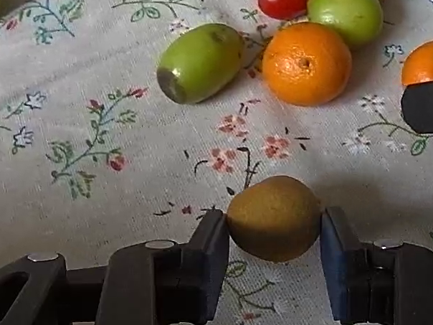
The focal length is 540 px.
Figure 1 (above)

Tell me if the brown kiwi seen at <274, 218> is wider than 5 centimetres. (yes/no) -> no
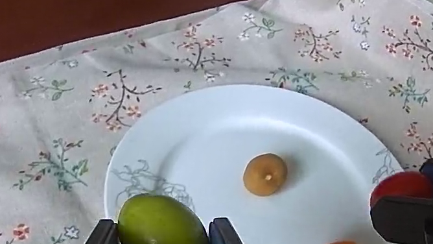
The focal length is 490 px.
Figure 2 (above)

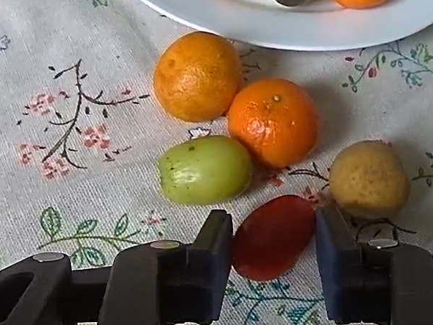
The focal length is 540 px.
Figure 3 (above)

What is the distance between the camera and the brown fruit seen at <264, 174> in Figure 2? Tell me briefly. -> 29.3 centimetres.
